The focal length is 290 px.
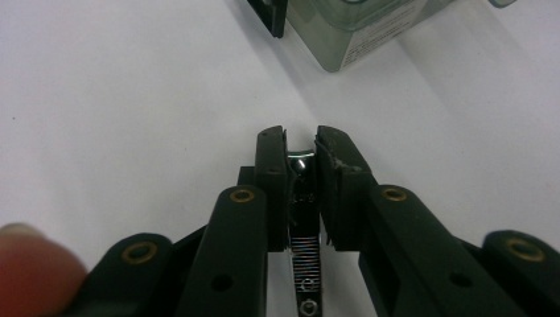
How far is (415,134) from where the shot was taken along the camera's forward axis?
113mm

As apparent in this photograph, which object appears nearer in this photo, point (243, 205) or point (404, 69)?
point (243, 205)

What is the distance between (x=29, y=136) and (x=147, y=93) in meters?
0.051

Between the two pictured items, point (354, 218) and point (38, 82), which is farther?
point (38, 82)

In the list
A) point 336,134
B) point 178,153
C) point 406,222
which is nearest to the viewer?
point 406,222

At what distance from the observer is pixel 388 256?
0.060 m

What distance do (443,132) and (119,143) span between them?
12.9 cm

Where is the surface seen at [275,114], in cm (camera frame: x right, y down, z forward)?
(-0.2, -1.8, 11.5)

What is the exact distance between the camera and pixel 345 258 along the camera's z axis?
0.102m

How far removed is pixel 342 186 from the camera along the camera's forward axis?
0.075 metres

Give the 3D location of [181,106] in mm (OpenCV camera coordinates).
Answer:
(-40, -21, 118)

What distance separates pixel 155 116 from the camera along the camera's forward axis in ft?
0.385

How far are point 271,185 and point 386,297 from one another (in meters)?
0.038

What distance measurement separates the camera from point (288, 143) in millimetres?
112

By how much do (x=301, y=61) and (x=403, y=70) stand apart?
0.139 ft

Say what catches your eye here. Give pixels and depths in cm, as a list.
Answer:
- small shiny screw (301, 163): 9.1 cm

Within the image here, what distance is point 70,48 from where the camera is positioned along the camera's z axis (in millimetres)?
125

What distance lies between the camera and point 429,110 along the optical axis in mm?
115
